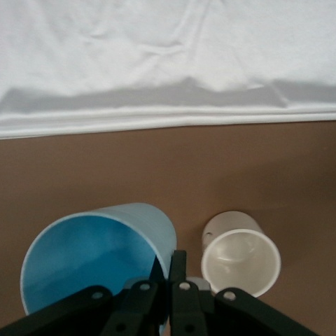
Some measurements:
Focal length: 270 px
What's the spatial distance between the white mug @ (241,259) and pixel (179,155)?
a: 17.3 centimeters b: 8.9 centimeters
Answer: a
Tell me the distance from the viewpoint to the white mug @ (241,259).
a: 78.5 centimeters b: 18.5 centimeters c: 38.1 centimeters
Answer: c
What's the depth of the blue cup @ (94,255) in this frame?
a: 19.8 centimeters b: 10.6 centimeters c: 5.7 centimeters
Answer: a
